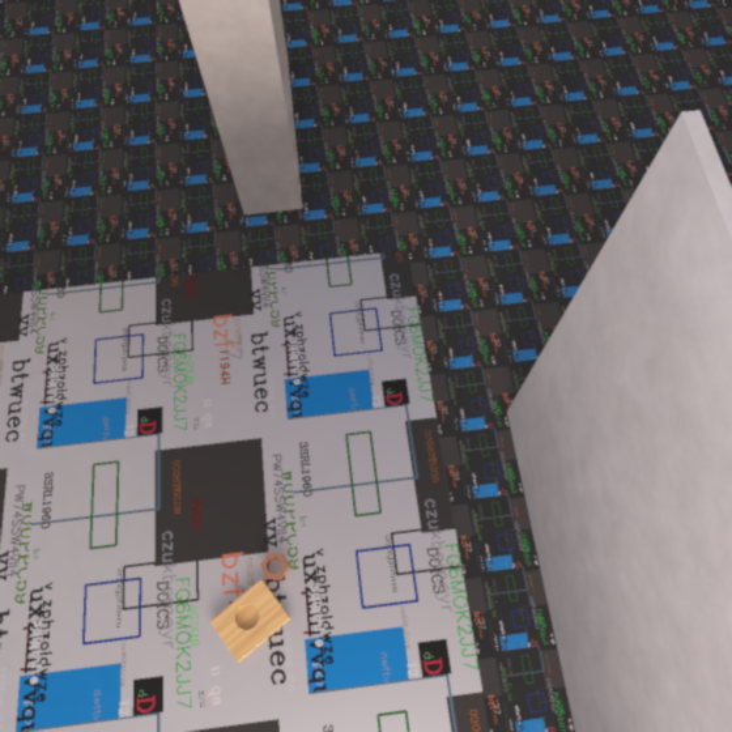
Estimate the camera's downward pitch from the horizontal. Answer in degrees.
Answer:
approx. 67 degrees
